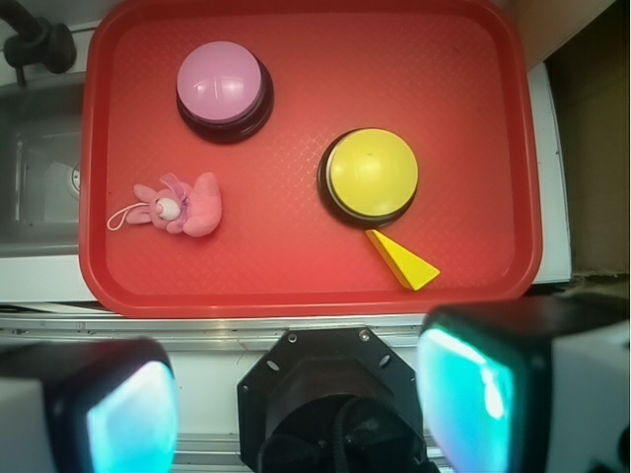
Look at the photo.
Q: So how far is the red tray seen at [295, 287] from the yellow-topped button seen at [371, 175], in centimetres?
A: 11.4 cm
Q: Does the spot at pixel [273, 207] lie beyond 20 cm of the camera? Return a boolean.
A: True
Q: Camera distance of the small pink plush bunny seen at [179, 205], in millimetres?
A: 260 mm
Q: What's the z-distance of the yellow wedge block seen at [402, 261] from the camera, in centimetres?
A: 27.3 cm
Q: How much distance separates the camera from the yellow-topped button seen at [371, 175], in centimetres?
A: 25.8 cm
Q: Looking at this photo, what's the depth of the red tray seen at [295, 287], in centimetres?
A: 28.7 cm
